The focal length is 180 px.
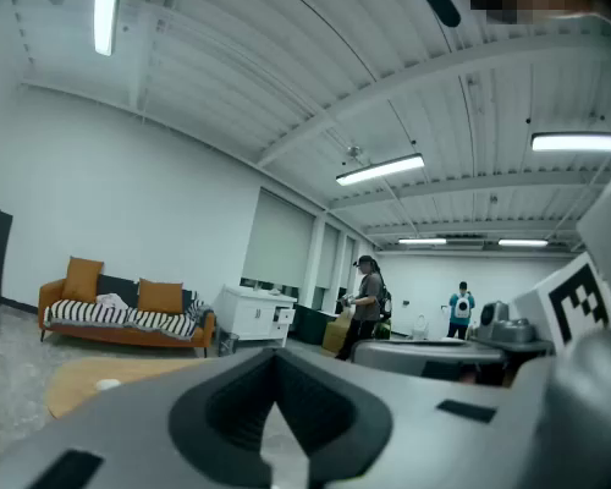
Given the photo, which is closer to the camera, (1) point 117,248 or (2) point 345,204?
(1) point 117,248

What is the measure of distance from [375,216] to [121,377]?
4962 mm

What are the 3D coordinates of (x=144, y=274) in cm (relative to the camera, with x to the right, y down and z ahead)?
(-187.6, 32.7, 167.0)

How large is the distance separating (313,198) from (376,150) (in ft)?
5.144

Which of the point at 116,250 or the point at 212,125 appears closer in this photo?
the point at 116,250

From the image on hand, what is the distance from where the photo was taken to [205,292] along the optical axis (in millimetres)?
2231

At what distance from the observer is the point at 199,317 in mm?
1685

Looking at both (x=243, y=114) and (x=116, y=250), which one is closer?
(x=116, y=250)

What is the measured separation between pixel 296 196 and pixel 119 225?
9.731 ft

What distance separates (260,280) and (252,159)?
1.998 meters

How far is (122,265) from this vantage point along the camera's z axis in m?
1.485

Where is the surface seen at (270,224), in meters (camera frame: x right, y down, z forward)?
(-0.618, -0.368, 3.277)

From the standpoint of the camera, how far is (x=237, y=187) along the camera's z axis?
266.5 centimetres

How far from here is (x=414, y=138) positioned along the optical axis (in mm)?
2037

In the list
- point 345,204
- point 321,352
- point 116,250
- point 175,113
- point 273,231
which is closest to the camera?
point 116,250

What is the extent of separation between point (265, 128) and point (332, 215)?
2695mm

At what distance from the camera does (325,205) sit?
3970 mm

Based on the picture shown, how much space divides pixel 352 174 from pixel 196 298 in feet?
8.778

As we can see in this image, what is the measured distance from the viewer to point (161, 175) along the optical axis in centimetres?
184.5

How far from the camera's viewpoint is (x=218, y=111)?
1.898 m

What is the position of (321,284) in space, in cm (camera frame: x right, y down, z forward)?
(40.7, 94.8, 439.8)

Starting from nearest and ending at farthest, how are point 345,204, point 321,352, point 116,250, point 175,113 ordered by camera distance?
point 116,250
point 175,113
point 321,352
point 345,204

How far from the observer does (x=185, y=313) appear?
183.7 cm
